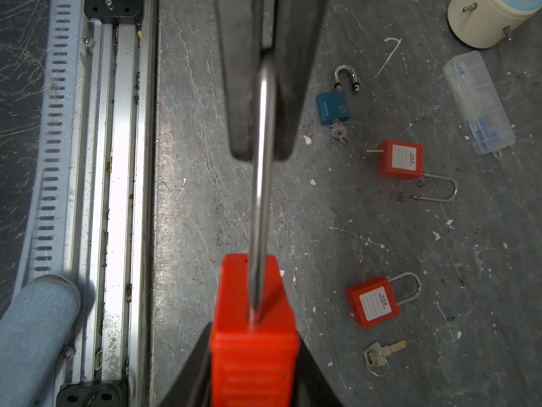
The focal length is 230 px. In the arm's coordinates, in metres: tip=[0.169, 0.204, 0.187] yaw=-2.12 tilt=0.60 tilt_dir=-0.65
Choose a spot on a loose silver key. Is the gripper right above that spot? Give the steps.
Loose silver key: at (381, 352)
Going straight down, the gripper lands at: (247, 333)
Offset right in the image ≈ 0.169 m
Offset up in the image ≈ -0.091 m
Image right, in the arm's axes = (cos(yaw), sin(yaw)) = (cos(-2.12), sin(-2.12)) = (-0.522, -0.853)
Image up, in the arm's axes = (-sin(yaw), cos(yaw)) = (0.853, -0.522)
Move = offset right · image right + offset up · image up = 0.169 · (-0.522, -0.853) + (-0.091) · (0.853, -0.522) = (-0.166, -0.097) m
New position = tip + move = (0.169, 0.204) + (-0.166, -0.097) = (0.003, 0.107) m
Length of the move = √((-0.166)² + (-0.097)²) = 0.192 m
Lined up (within 0.02 m)? 0.192 ≥ 0.02, so no
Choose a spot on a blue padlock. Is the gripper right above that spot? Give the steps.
Blue padlock: at (332, 107)
Going straight down, the gripper lands at: (247, 333)
Offset right in the image ≈ 0.118 m
Offset up in the image ≈ 0.186 m
Image right, in the arm's axes = (cos(yaw), sin(yaw)) = (cos(-2.12), sin(-2.12)) = (-0.522, -0.853)
Image up, in the arm's axes = (-sin(yaw), cos(yaw)) = (0.853, -0.522)
Move = offset right · image right + offset up · image up = 0.118 · (-0.522, -0.853) + 0.186 · (0.853, -0.522) = (0.097, -0.198) m
New position = tip + move = (0.169, 0.204) + (0.097, -0.198) = (0.266, 0.006) m
Length of the move = √(0.097² + (-0.198)²) = 0.220 m
Lined up (within 0.02 m)? 0.220 ≥ 0.02, so no
